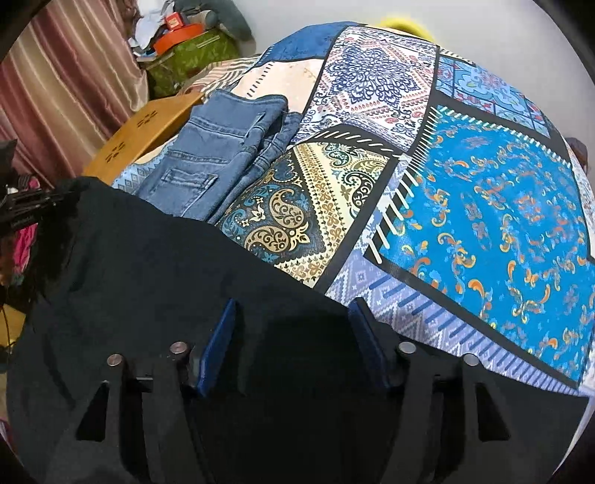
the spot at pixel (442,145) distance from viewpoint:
18.6 cm.
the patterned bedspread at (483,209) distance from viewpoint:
12.7 cm.
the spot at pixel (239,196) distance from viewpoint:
18.5 cm.
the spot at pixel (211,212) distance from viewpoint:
18.5 cm.
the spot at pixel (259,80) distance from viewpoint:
30.9 cm.
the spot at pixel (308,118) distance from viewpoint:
25.7 cm.
